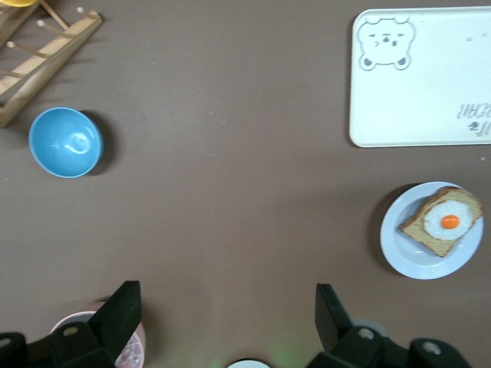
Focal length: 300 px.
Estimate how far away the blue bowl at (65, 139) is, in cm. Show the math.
Physical size: about 13.2 cm
Opposite edges: (41, 166), (88, 119)
Apparent size = sqrt((88 - 41)^2 + (166 - 119)^2) = 66 px
Depth = focal length * physical size / apparent size = 300 * 13.2 / 66 = 60.0 cm
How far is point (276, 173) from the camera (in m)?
0.638
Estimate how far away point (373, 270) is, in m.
0.682
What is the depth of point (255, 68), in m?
0.599
